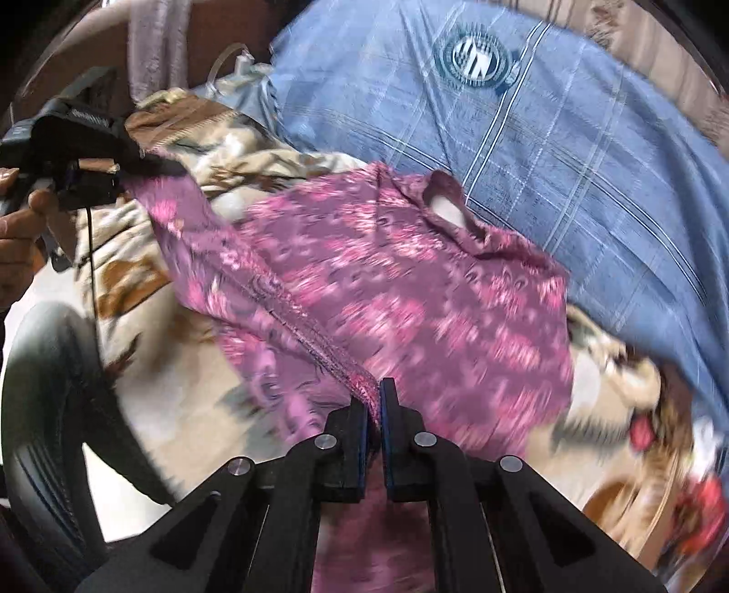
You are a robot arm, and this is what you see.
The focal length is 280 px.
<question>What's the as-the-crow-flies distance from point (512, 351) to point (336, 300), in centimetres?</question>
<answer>Best guess: 19 cm.</answer>
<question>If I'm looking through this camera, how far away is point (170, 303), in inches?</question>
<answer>Somewhere near 9 in.</answer>
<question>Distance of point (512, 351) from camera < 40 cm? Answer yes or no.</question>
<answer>yes</answer>
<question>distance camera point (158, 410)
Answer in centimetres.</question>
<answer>19 cm, roughly.</answer>
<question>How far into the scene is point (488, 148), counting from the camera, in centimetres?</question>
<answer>About 34 cm.</answer>
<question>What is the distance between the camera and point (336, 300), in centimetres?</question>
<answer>Approximately 26 cm.</answer>
